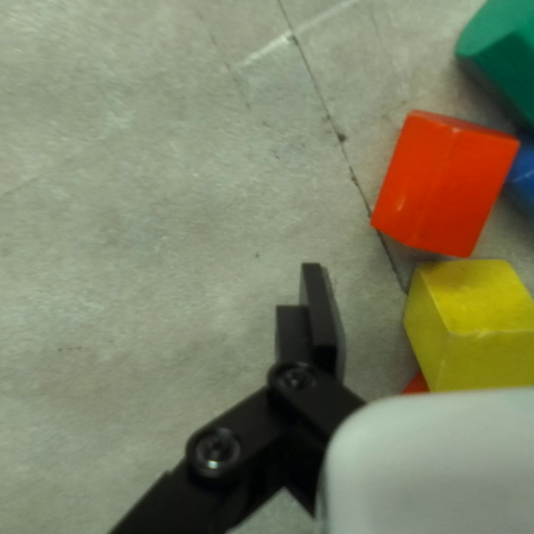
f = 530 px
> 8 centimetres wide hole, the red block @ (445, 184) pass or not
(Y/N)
Y
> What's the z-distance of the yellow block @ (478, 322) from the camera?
about 19.1 centimetres
